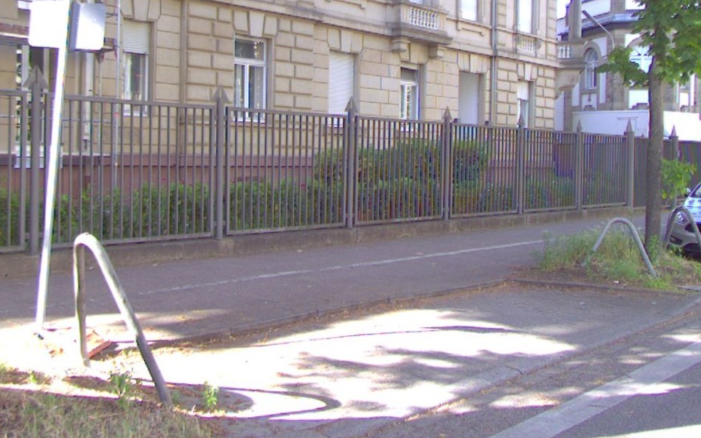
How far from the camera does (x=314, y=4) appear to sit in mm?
18214

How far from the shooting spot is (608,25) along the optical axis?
35.2m

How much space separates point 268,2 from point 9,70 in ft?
21.0

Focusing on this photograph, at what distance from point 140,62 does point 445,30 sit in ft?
33.2

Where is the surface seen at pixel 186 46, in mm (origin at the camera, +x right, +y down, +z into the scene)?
(-3665, -3700, 15664)

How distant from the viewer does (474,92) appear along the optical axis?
2496cm

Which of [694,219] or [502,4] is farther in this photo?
[502,4]

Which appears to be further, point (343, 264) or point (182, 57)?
point (182, 57)

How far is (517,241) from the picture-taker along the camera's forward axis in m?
12.1

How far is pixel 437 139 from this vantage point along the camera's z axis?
14.9m

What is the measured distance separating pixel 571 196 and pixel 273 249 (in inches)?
365

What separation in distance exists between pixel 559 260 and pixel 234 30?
9972 mm

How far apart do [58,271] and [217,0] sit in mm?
9846

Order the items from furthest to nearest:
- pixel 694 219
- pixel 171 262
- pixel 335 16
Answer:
1. pixel 335 16
2. pixel 694 219
3. pixel 171 262

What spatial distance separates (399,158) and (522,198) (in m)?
2.78

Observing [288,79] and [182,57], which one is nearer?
[182,57]

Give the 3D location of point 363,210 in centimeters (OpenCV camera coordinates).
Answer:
(20, -14, 1200)

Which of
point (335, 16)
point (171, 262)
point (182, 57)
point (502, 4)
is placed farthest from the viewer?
point (502, 4)

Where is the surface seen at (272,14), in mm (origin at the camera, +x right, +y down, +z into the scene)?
(-1922, -4827, 17305)

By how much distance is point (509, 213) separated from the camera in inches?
581

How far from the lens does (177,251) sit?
909 centimetres

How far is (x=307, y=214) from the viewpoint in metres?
10.9

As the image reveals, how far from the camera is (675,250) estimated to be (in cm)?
1081
